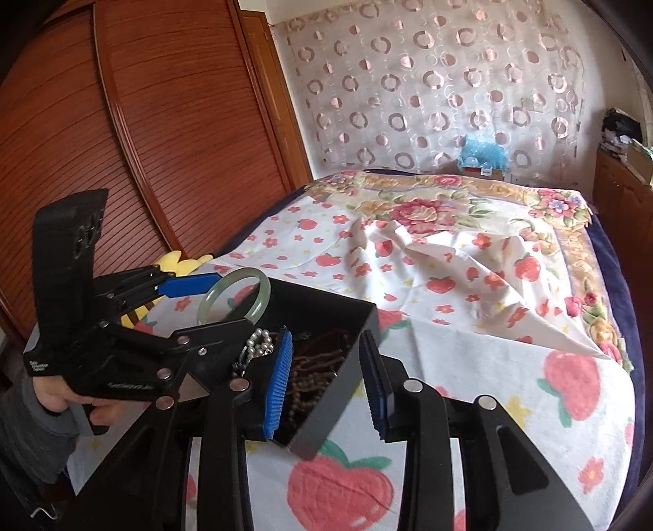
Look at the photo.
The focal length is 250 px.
The strawberry-print sheet at x=469, y=347 and the wooden slatted wardrobe at x=163, y=123: which of them is farther from the lens?

the wooden slatted wardrobe

How much further from the camera does the point at x=114, y=264 appear to be than the point at x=135, y=275?

Depth difference is 46.9 centimeters.

distance camera the point at x=388, y=420

I'd say 6.8 centimeters.

Which object, the point at x=429, y=211 or the point at x=343, y=342, has more distance to the camera?

The point at x=429, y=211 is further.

